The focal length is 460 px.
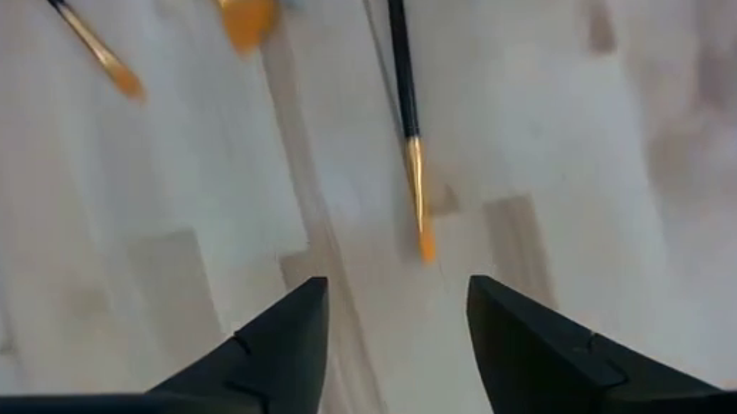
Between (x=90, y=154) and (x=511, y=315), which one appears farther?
(x=90, y=154)

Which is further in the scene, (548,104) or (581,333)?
(548,104)

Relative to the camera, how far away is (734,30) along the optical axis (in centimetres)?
17.2

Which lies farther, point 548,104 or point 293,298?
point 548,104

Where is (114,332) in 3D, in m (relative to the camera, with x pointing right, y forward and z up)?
(-0.105, 0.188, -0.052)

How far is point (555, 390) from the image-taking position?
6.9cm

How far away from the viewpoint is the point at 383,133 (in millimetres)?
180

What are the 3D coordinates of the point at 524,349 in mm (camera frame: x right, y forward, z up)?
(27, 78, -24)

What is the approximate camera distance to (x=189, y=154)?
0.185 meters

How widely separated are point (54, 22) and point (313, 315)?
0.594 feet

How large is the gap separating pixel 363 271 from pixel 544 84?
99 mm

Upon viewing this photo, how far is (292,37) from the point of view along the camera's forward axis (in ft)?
0.596

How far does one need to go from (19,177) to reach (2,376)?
8.5 cm

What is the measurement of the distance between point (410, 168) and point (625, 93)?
0.085m

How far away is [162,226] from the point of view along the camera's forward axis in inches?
7.32

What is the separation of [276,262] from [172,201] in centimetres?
4.9

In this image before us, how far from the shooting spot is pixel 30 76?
7.41 inches

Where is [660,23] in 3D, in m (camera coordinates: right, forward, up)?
(0.108, 0.173, 0.068)

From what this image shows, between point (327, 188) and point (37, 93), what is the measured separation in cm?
12.6

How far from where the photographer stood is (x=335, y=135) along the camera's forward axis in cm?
18.1

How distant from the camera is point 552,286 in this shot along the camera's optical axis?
177 millimetres
